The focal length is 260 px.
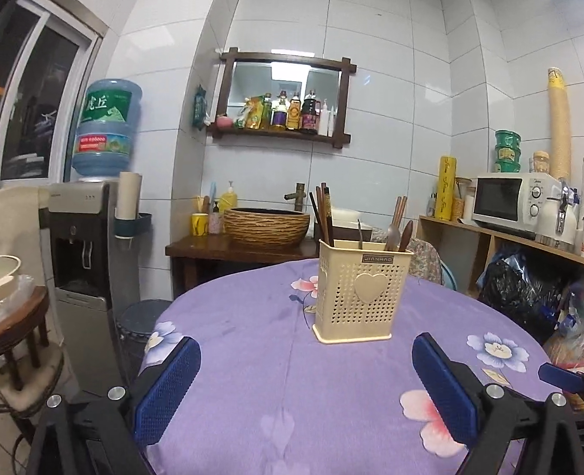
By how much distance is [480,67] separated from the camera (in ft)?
3.29

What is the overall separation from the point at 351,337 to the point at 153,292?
987mm

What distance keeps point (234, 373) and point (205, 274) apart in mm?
868

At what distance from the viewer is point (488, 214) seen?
974 millimetres

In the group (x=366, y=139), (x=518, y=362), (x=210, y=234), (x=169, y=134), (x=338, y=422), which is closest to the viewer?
(x=338, y=422)

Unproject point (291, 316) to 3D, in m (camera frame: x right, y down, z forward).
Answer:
(-0.002, 0.144, 0.470)

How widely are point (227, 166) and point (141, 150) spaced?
20.32 inches

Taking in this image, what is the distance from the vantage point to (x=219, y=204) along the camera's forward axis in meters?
1.34

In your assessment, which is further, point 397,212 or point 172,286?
point 172,286

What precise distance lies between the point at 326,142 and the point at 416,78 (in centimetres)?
78.9

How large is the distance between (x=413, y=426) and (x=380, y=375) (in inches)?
3.88

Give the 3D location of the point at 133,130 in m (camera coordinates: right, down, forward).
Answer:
(-0.672, -0.467, 0.907)

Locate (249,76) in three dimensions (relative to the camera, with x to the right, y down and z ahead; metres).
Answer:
(-0.259, -0.938, 1.316)

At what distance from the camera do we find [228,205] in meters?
1.34

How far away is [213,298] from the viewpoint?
511 mm

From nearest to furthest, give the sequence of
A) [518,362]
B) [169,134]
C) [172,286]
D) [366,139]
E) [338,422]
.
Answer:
[338,422] → [518,362] → [169,134] → [172,286] → [366,139]

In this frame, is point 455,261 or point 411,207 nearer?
point 455,261

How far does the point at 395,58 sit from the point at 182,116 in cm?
132.0

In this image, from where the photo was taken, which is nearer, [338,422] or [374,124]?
[338,422]

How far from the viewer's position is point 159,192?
994mm

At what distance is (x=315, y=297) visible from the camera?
1.870 feet

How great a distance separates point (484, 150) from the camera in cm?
109.2

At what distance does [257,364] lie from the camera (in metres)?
0.32
